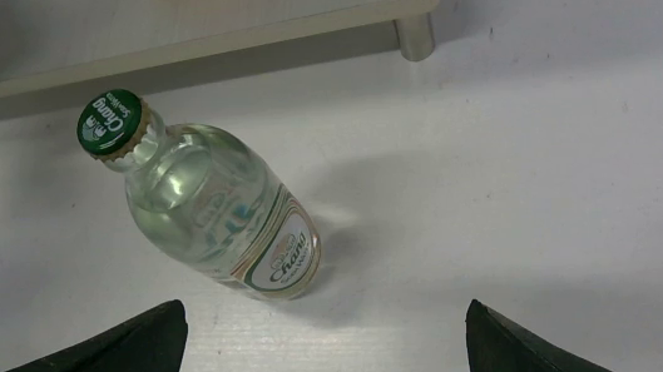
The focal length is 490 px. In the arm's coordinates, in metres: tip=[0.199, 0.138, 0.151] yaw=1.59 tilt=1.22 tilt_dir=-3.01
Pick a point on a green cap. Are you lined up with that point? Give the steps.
Green cap: at (109, 123)
Spot straight below the gripper: (411, 366)
Offset right in the image ≈ -0.073 m
Offset up in the image ≈ 0.069 m
Image right, in the arm's axes = (cos(yaw), sin(yaw)) = (cos(1.59), sin(1.59)) = (-0.019, 1.000)
Image up, in the arm's axes = (-sin(yaw), cos(yaw)) = (-1.000, -0.019)
Move = offset right × image right + offset up × image up = -0.073 × (-0.019, 1.000) + 0.069 × (-1.000, -0.019) = (-0.068, -0.074) m
Target = tip + move = (0.199, 0.138) + (-0.068, -0.074) = (0.131, 0.064) m
Length of the move = √((-0.068)² + (-0.074)²) = 0.100 m
Lined up (within 0.02 m)? 0.100 ≥ 0.02, so no
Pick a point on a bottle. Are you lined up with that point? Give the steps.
Bottle: at (207, 201)
Spot straight below the gripper: (411, 366)
Offset right in the image ≈ -0.059 m
Offset up in the image ≈ 0.057 m
Image right, in the arm's axes = (cos(yaw), sin(yaw)) = (cos(1.59), sin(1.59)) = (-0.019, 1.000)
Image up, in the arm's axes = (-sin(yaw), cos(yaw)) = (-1.000, -0.019)
Move = offset right × image right + offset up × image up = -0.059 × (-0.019, 1.000) + 0.057 × (-1.000, -0.019) = (-0.056, -0.060) m
Target = tip + move = (0.199, 0.138) + (-0.056, -0.060) = (0.143, 0.078) m
Length of the move = √((-0.056)² + (-0.060)²) = 0.082 m
Lined up (within 0.02 m)? 0.082 ≥ 0.02, so no
